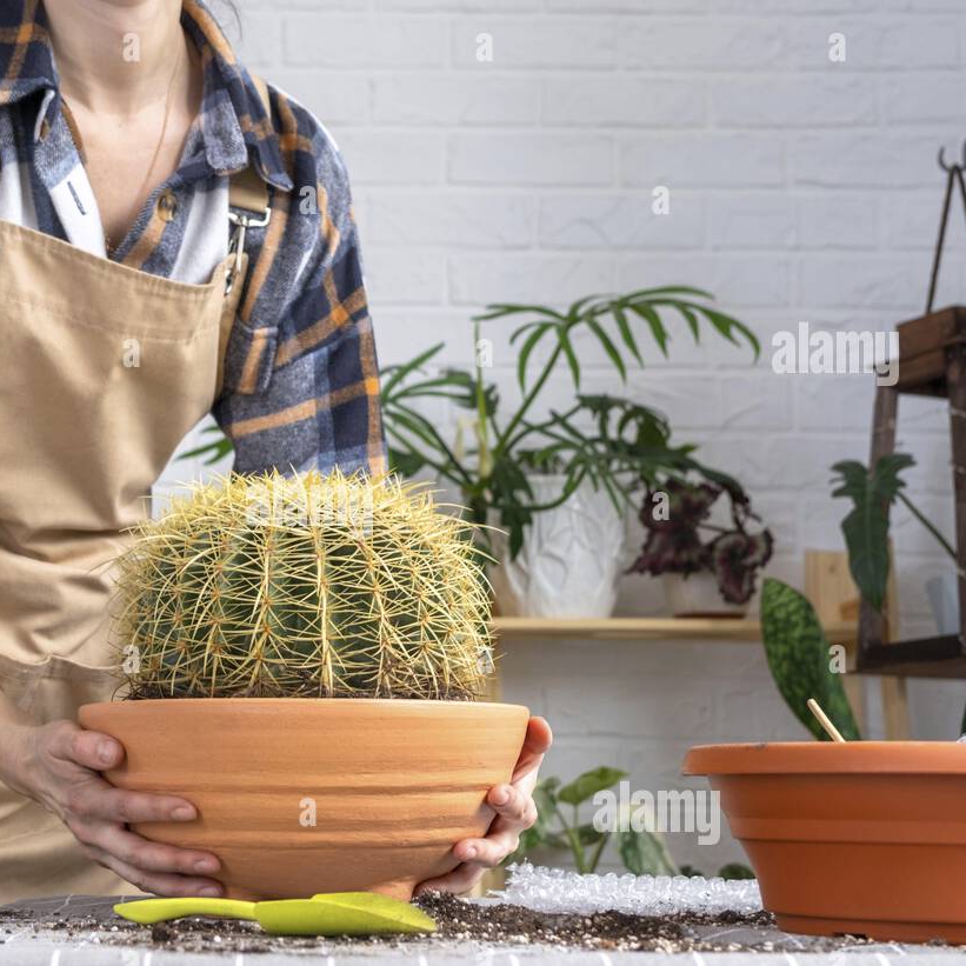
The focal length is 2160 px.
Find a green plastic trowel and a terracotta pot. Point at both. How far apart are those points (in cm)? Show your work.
Green plastic trowel: pixel (294, 912), depth ≈ 133.2 cm
Terracotta pot: pixel (315, 784), depth ≈ 139.1 cm
Difference across the image ≈ 7.4 cm
Depth difference = 139.1 − 133.2 = 5.9 cm
Total distance = √(difference across the image² + depth difference²) = √(7.4² + 5.9²) = 9.5 cm
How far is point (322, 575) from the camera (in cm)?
143.6
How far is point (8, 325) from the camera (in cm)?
190.6
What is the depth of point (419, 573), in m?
1.469
